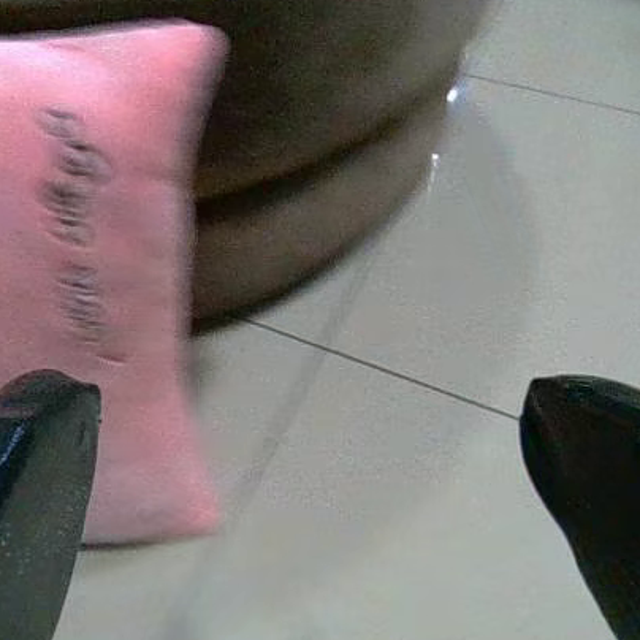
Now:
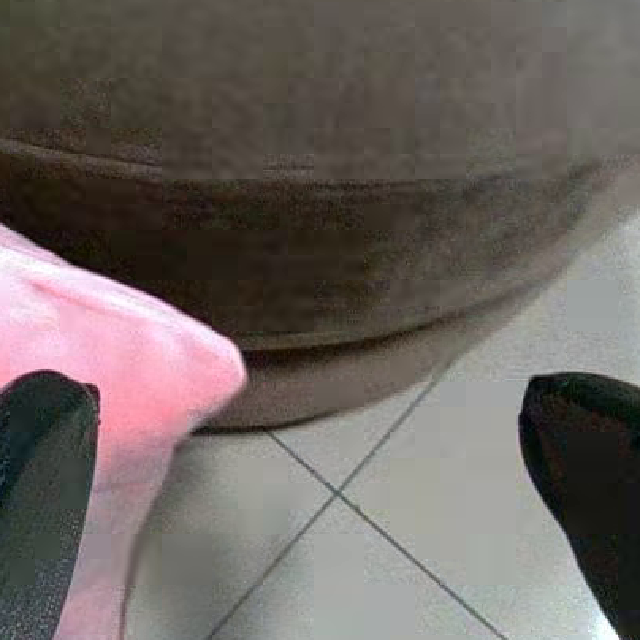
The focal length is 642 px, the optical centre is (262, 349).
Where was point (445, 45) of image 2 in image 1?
out of view
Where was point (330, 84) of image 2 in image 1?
out of view
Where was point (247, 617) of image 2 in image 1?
[295, 428]
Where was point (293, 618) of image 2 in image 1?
[331, 419]
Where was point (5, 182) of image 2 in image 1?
[71, 14]
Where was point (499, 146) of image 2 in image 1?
out of view
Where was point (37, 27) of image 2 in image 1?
out of view
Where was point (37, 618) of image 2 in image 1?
on the gripper
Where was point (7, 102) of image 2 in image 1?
out of view
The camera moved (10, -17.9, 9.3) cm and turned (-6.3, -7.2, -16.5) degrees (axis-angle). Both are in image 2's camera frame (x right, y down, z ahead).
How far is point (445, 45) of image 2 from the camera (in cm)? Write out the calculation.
In image 1: out of view, so can't triangulate
Depth by eye ≈ 23.9 cm
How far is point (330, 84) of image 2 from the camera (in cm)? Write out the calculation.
In image 1: out of view, so can't triangulate
Depth by eye ≈ 23.4 cm
